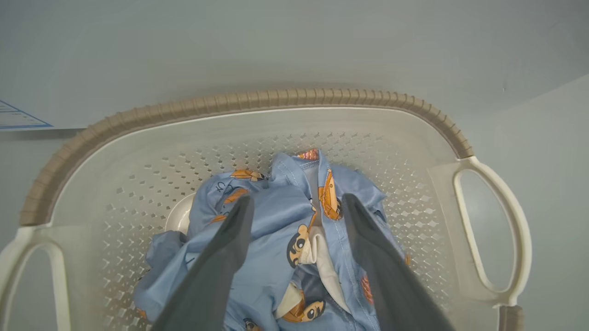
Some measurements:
pixel (84, 183) z distance from camera (millimeters): 137
depth to pixel (92, 161) (millimeters): 143
pixel (98, 172) distance from viewpoint (millimeters): 143
pixel (98, 172) → pixel (92, 161) length (millimeters): 8
